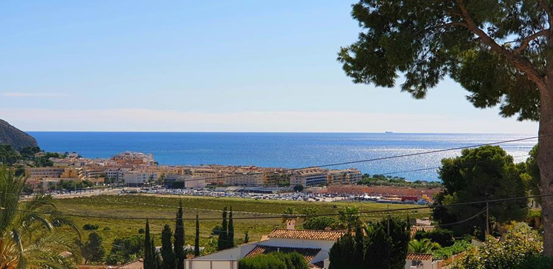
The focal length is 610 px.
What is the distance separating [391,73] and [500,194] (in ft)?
55.3

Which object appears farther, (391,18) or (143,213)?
(143,213)

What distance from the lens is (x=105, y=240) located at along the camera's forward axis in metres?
41.4

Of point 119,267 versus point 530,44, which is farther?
point 119,267

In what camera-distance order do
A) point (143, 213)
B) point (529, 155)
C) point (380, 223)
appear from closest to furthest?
1. point (380, 223)
2. point (529, 155)
3. point (143, 213)

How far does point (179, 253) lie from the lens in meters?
26.4

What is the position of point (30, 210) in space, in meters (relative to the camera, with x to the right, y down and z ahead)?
(-3.33, 1.03, 8.25)

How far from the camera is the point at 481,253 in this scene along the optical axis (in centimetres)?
918

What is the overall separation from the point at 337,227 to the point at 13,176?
63.3 ft

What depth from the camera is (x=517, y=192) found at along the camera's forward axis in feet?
79.2

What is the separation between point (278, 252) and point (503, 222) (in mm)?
9930

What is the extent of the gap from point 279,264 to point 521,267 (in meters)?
9.11

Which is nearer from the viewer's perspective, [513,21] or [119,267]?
[513,21]

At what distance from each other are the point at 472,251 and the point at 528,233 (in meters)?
0.98

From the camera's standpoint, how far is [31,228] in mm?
8047

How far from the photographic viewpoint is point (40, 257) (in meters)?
7.64

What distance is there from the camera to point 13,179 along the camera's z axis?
7934mm

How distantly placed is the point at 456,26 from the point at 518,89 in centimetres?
156

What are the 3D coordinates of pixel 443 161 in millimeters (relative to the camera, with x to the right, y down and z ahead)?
(7235, 1159, 26375)

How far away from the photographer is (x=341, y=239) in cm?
1642

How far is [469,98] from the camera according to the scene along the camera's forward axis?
369 inches

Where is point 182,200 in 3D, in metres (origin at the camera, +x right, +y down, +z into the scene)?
(-11.10, 7.79, 71.94)

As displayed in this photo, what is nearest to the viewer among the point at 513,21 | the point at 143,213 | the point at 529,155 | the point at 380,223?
the point at 513,21
